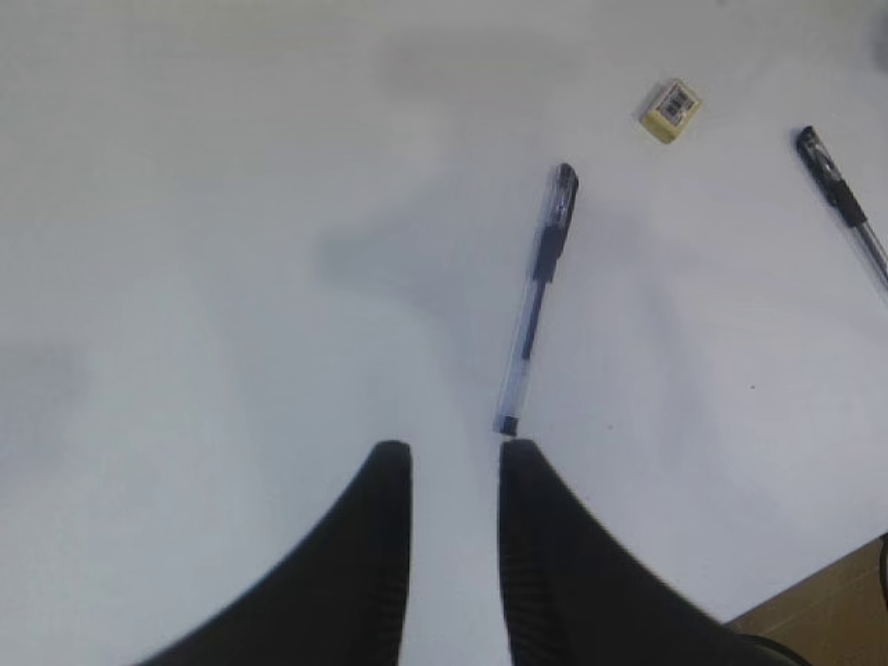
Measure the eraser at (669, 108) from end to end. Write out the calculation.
Actual size ≈ 3.5 cm
Endpoints: (651, 133), (686, 86)
Size in pixels = sqrt((686 - 651)^2 + (133 - 86)^2) = 59 px
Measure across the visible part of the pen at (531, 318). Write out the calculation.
Actual size ≈ 14.9 cm
Endpoints: (504, 435), (568, 165)
Size in pixels = sqrt((568 - 504)^2 + (435 - 165)^2) = 277 px
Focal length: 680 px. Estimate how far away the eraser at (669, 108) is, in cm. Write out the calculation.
Distance = focal length * actual size / size in pixels = 680 * 3.5 / 59 = 40.3 cm
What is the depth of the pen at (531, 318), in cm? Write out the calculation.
Distance = focal length * actual size / size in pixels = 680 * 14.9 / 277 = 36.6 cm
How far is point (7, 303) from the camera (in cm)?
28.9
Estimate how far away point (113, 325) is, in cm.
29.8
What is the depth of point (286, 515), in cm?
30.1
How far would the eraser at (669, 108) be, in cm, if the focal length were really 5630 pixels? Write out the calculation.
Distance = focal length * actual size / size in pixels = 5630 * 3.5 / 59 = 334.0 cm
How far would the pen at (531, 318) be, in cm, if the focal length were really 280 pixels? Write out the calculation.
Distance = focal length * actual size / size in pixels = 280 * 14.9 / 277 = 15.1 cm
